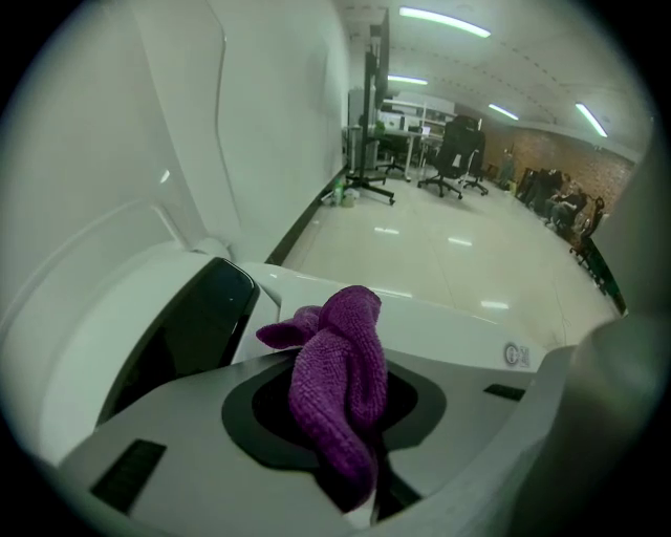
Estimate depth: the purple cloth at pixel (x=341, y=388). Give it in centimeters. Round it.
6 cm
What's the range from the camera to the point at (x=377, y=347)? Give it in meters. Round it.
0.07 m
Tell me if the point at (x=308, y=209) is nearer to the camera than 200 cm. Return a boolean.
true
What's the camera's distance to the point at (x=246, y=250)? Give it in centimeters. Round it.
52 cm
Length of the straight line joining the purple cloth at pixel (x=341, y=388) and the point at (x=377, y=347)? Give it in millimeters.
25 mm
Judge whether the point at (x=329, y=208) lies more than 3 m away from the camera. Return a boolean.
false
